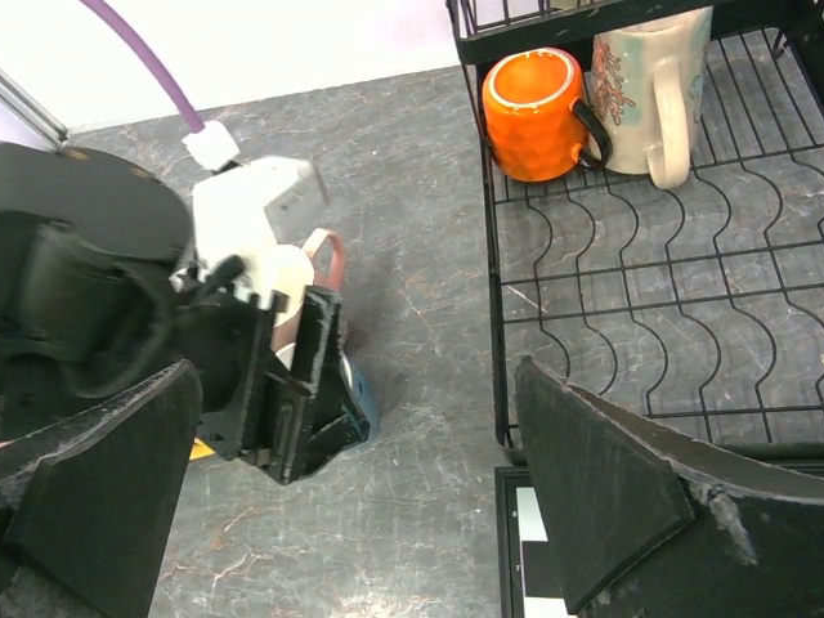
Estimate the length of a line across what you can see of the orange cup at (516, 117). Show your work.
Real size ~ 7.4 cm
Edge pixels: (485, 120), (575, 112)
Size in pixels = sqrt((575 - 485)**2 + (120 - 112)**2) = 90 px
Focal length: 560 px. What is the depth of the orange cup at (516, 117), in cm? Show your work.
Depth = focal length * real size / size in pixels = 560 * 7.4 / 90 = 46.0 cm
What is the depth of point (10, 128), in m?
0.894
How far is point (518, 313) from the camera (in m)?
0.481
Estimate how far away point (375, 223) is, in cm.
60.4
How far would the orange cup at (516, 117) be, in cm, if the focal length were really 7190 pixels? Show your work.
Depth = focal length * real size / size in pixels = 7190 * 7.4 / 90 = 591.2 cm
